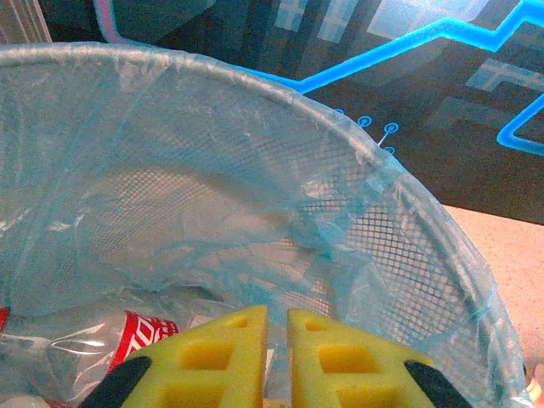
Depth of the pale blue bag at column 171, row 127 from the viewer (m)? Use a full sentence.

Along the camera's viewing axis, the pale blue bag at column 171, row 127 is 0.174 m out.

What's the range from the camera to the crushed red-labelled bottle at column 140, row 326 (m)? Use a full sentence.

The crushed red-labelled bottle at column 140, row 326 has a depth from the camera of 0.232 m.

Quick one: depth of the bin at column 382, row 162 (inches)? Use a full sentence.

The camera is separated from the bin at column 382, row 162 by 5.6 in.

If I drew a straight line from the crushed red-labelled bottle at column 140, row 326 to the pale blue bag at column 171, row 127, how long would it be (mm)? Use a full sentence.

The distance separating the crushed red-labelled bottle at column 140, row 326 and the pale blue bag at column 171, row 127 is roughly 145 mm.

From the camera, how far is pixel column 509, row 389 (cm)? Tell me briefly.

Pixel column 509, row 389 is at a depth of 10.9 cm.

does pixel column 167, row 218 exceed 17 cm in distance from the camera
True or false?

True.

